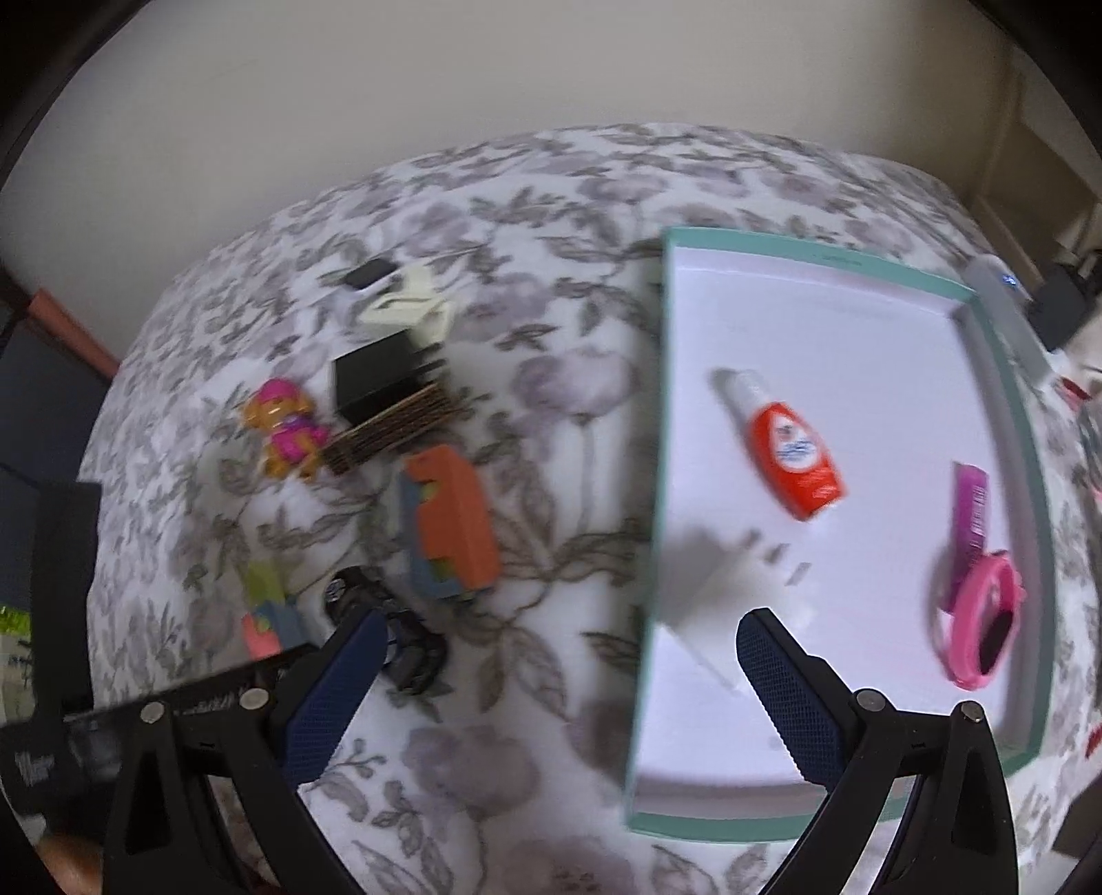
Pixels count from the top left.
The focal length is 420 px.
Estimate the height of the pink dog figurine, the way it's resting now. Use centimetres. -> 3.4
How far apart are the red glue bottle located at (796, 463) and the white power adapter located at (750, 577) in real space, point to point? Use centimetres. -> 5.5
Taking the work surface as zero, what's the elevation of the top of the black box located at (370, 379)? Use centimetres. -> 2.8
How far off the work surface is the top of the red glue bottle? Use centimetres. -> 2.3
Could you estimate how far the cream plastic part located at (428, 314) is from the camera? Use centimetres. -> 22.2
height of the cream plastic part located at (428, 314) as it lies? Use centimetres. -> 2.8
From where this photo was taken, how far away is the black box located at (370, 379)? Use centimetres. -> 20.8
